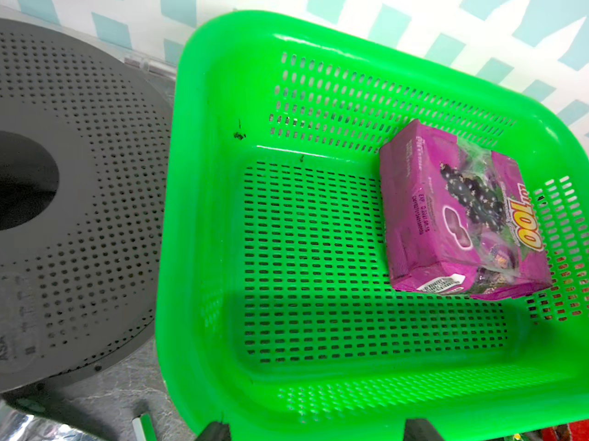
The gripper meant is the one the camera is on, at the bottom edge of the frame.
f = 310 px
How far must the end effector move forward until its tips are level with the purple candy pack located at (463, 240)? In inches, please. A rough figure will do. Say it as you would aloud. seven inches
Gripper vs the dark perforated disc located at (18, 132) in the camera picture: move up or move down to point straight at it? up
The dark perforated disc is to the right of the end effector, true? Write 1 for yes and 0 for no. 0
By how much, and which way, is the purple candy pack off to the side of the gripper? In inches, please. A rough figure will do. Say it as you would aloud. five inches to the right
